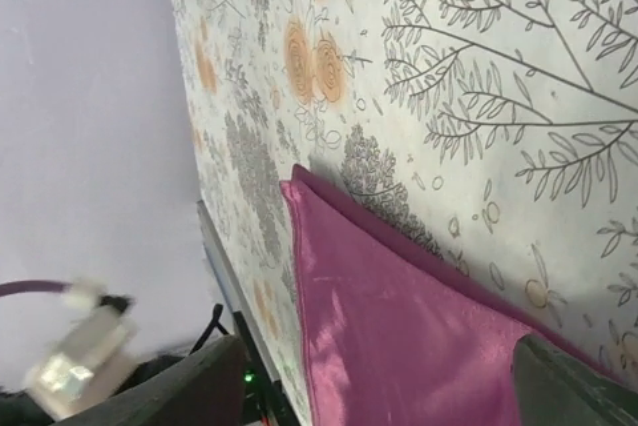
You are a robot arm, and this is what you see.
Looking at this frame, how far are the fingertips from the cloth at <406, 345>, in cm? about 7.9 centimetres
